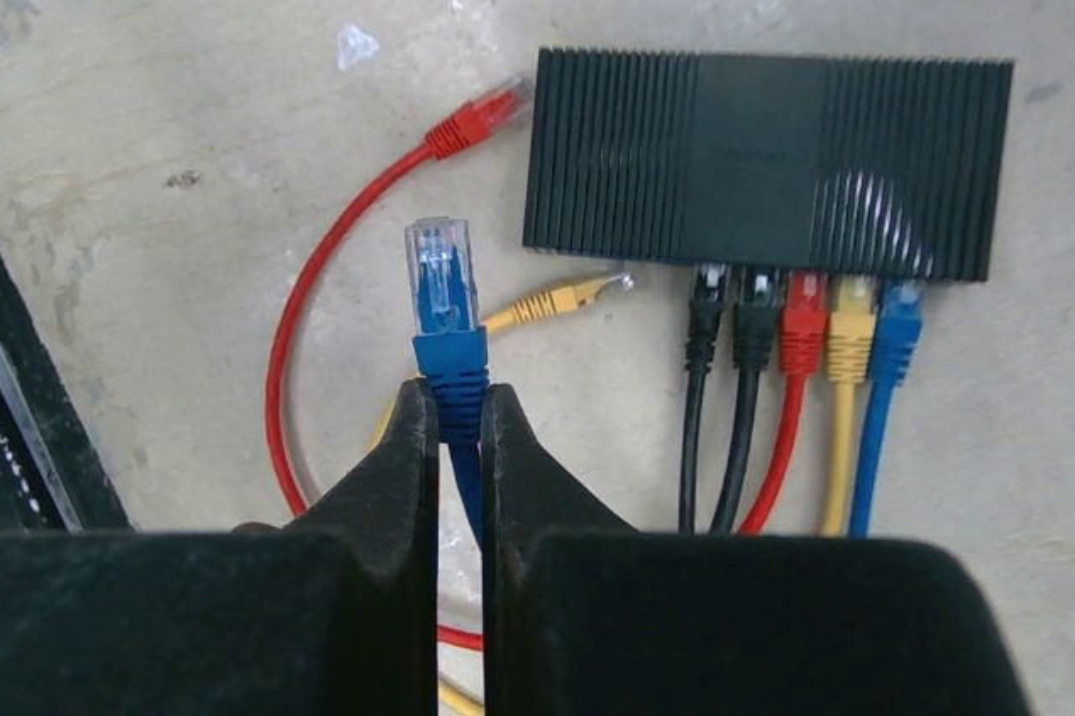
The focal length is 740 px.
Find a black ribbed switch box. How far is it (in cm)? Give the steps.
Location: (777, 161)
Endpoints: (532, 152), (997, 171)
Size in the image = sqrt((997 - 532)**2 + (171 - 152)**2) = 465 px
Real size ~ 13.7 cm
Distance from the camera = focal length * real size / size in the image = 740 * 13.7 / 465 = 21.8 cm
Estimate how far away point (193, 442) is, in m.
0.300
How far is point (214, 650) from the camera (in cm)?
3.1
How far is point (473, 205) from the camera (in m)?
0.272
